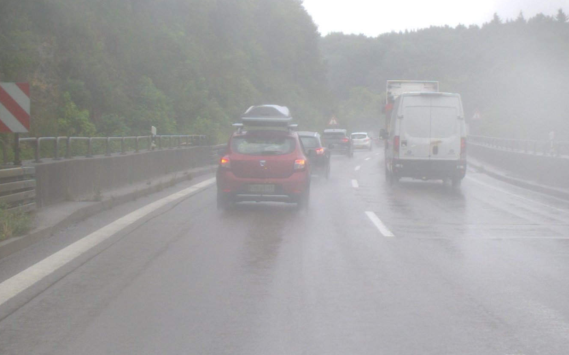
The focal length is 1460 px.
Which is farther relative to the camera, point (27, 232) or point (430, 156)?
point (430, 156)

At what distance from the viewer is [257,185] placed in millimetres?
25843

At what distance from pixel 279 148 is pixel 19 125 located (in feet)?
18.3

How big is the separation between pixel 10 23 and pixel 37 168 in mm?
1800

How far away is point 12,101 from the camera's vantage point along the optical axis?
22074 mm

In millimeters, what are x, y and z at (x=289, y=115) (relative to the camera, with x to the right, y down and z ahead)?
(88, -1107, 26077)

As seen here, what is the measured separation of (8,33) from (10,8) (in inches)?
12.2

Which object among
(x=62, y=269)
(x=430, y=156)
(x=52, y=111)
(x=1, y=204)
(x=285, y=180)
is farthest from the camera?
(x=430, y=156)

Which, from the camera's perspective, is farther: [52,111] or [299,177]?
[299,177]

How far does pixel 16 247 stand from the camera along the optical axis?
1790cm

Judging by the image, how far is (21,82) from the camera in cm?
2201

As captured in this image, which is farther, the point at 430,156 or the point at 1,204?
the point at 430,156

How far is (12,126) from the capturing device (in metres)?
22.1

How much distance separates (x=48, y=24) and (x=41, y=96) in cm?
429

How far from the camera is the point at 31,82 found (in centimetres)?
2202

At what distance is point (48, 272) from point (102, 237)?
2.02 meters

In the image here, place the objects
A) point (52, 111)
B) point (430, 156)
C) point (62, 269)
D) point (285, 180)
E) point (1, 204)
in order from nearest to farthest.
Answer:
1. point (62, 269)
2. point (1, 204)
3. point (52, 111)
4. point (285, 180)
5. point (430, 156)

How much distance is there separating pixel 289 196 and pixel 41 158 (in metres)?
8.63

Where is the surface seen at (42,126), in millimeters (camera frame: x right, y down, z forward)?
(-3654, -768, 22066)

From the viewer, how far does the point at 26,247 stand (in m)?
18.0

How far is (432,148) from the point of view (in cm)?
3799

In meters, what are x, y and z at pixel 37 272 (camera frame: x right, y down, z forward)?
(-3.01, 1.15, 17.84)

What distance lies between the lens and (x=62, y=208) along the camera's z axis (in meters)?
18.1
